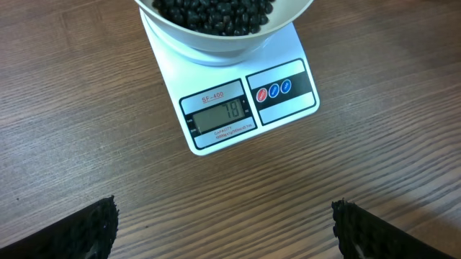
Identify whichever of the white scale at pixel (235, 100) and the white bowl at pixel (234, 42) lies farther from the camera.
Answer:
the white scale
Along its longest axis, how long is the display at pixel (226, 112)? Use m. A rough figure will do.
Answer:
0.05 m
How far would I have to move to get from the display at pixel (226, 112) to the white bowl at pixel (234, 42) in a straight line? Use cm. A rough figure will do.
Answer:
8 cm
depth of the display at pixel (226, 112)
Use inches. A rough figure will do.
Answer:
9 in
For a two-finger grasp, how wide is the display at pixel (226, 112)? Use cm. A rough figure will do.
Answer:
2 cm
